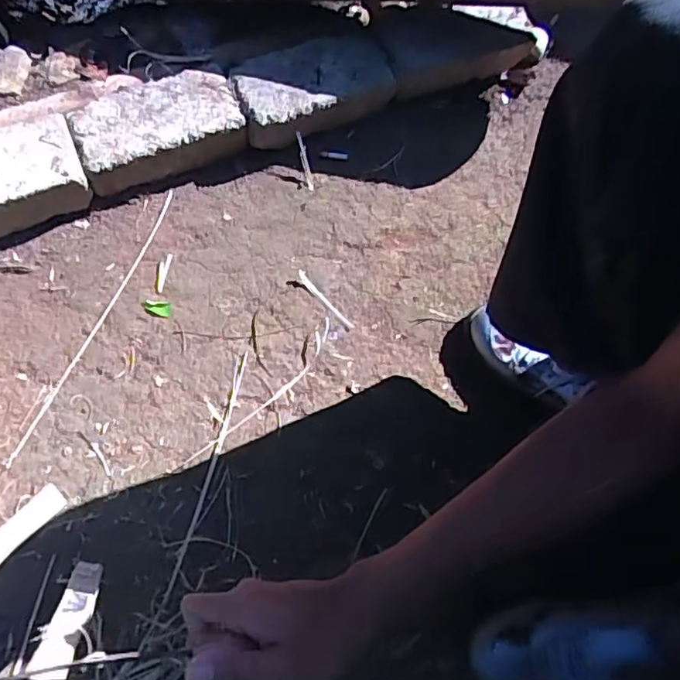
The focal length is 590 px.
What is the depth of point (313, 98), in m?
0.76
